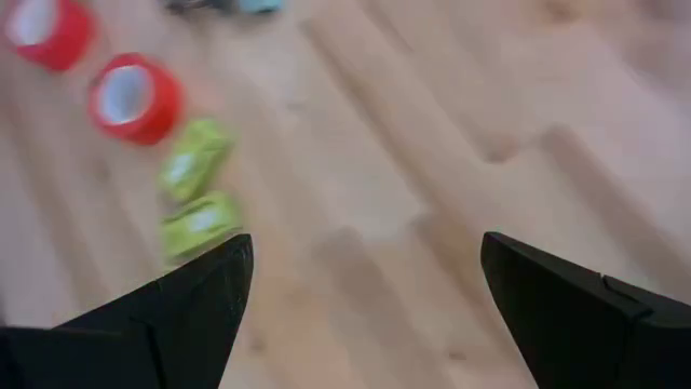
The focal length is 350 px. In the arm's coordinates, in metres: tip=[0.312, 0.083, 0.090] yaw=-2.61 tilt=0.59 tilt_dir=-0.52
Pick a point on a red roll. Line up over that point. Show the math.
Red roll: pixel (135, 98)
Going straight down, the gripper lands at: (416, 250)
Gap right in the picture ≈ -0.185 m
Gap up in the picture ≈ 0.104 m
Picture right, in the arm's axes = (cos(yaw), sin(yaw)) = (cos(-2.61), sin(-2.61)) = (-0.862, -0.507)
Picture up, in the arm's axes = (-sin(yaw), cos(yaw)) = (0.507, -0.862)
Move = gap right · picture right + gap up · picture up = -0.185 · (-0.862, -0.507) + 0.104 · (0.507, -0.862) = (0.212, 0.004) m
New position = tip + move = (0.312, 0.083) + (0.212, 0.004) = (0.524, 0.087) m
Distance to move = √(0.212² + 0.004²) = 0.212 m
Lined up already (within 0.02 m)? 0.212 ≥ 0.02, so no
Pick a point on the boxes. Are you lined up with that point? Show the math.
Boxes: pixel (202, 220)
Going straight down, the gripper lands at: (416, 250)
Gap right in the picture ≈ -0.135 m
Gap up in the picture ≈ 0.019 m
Picture right, in the arm's axes = (cos(yaw), sin(yaw)) = (cos(-2.61), sin(-2.61)) = (-0.862, -0.507)
Picture up, in the arm's axes = (-sin(yaw), cos(yaw)) = (0.507, -0.862)
Move = gap right · picture right + gap up · picture up = -0.135 · (-0.862, -0.507) + 0.019 · (0.507, -0.862) = (0.126, 0.052) m
New position = tip + move = (0.312, 0.083) + (0.126, 0.052) = (0.438, 0.135) m
Distance to move = √(0.126² + 0.052²) = 0.136 m
Lined up (within 0.02 m)? 0.136 ≥ 0.02, so no
